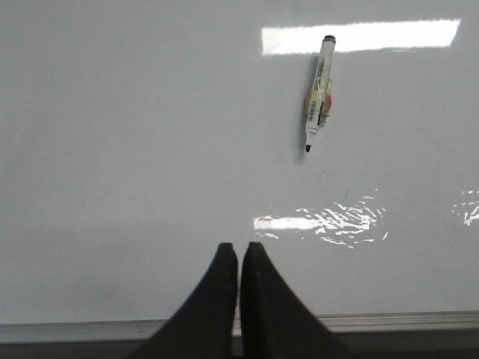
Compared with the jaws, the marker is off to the right.
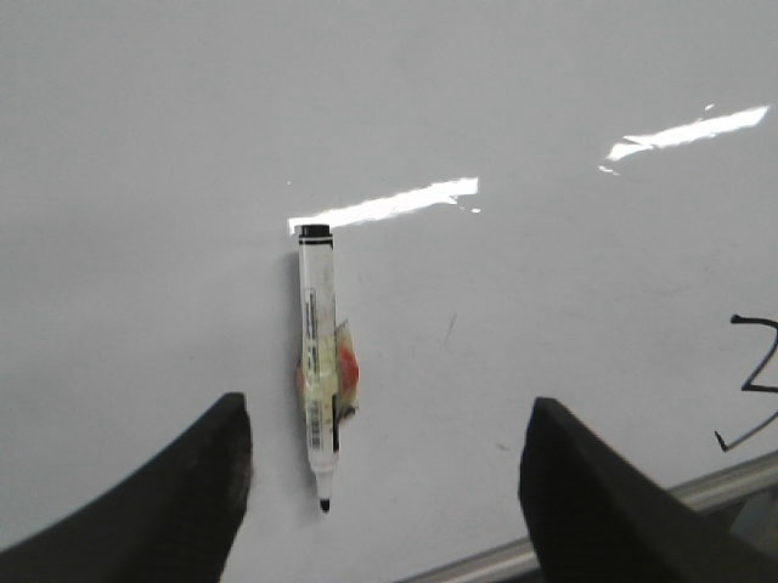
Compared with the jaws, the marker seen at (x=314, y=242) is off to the left.
